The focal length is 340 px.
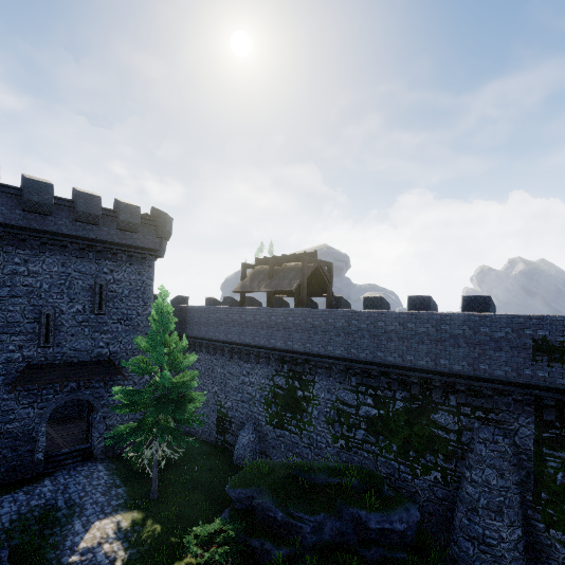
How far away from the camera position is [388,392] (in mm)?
16368

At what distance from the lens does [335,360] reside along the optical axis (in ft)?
59.9

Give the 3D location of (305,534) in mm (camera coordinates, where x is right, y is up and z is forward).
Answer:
(876, -9617, 12245)

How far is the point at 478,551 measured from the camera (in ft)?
38.2

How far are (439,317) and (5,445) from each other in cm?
2384

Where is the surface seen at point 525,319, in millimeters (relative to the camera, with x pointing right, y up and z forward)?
(9137, -1411, 12500)

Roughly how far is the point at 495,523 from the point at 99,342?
23.1 metres

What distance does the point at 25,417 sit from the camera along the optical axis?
19.4 metres

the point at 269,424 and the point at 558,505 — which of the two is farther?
the point at 269,424

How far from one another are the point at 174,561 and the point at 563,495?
48.0 feet

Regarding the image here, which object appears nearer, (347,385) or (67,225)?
(347,385)

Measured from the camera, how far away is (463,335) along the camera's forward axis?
45.5ft

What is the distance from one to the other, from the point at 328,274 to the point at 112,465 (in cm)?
1852

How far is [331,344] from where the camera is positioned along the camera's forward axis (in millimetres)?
18408

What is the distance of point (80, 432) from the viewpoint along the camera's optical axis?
2473cm

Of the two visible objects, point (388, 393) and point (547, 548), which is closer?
point (547, 548)

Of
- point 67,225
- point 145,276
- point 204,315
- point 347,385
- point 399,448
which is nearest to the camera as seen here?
point 399,448

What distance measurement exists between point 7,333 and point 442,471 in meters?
23.6

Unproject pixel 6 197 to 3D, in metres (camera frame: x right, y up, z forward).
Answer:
(-15.06, 4.57, 19.13)

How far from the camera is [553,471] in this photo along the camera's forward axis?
11739 mm

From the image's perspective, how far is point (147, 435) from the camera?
17.7m

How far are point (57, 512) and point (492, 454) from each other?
19.7 m

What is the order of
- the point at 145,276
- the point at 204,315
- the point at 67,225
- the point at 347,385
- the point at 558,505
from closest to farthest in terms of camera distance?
the point at 558,505 → the point at 347,385 → the point at 67,225 → the point at 145,276 → the point at 204,315
